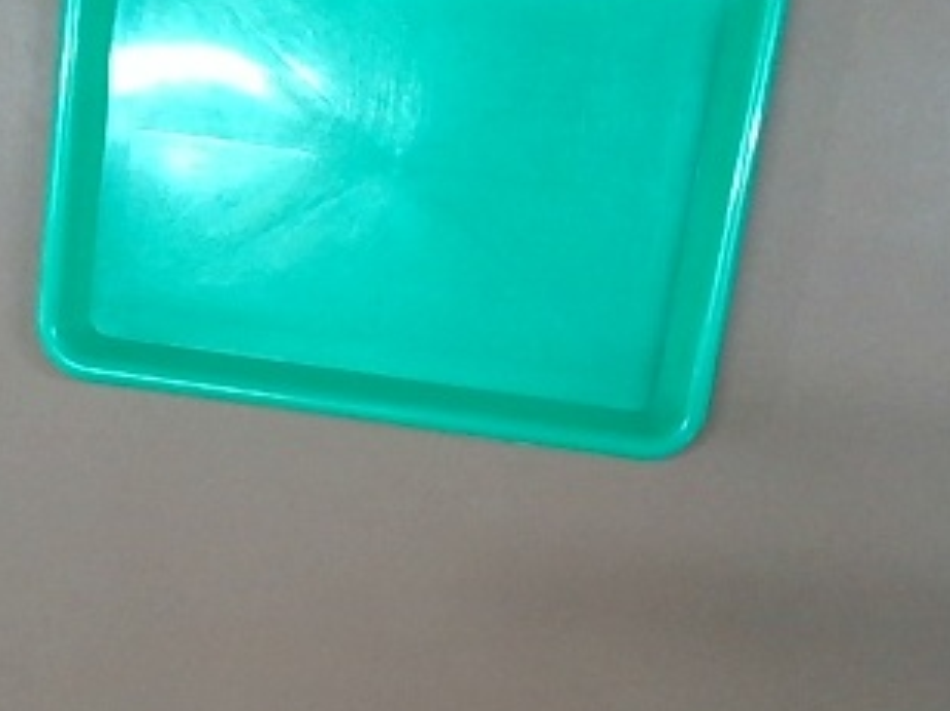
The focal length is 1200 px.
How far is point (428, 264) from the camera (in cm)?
60.8
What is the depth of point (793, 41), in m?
0.58
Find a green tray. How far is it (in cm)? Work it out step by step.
Pixel: (406, 143)
Edge pixels: (59, 103), (745, 201)
Span in pixels = sqrt((745 - 59)**2 + (201 - 103)**2) = 693 px
Real span ~ 33.3 cm
Distance = focal length * real span / span in pixels = 1200 * 33.3 / 693 = 57.7 cm
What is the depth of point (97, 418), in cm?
63.2
